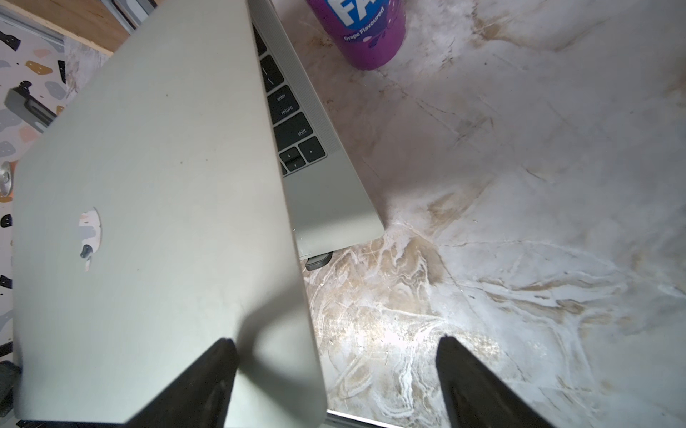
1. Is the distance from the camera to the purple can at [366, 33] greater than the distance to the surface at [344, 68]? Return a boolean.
False
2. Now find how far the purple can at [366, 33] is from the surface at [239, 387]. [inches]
9.2
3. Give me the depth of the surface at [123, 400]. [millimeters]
130
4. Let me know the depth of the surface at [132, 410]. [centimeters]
12.6
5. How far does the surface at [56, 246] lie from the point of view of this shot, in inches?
7.3
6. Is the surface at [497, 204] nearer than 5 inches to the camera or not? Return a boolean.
False
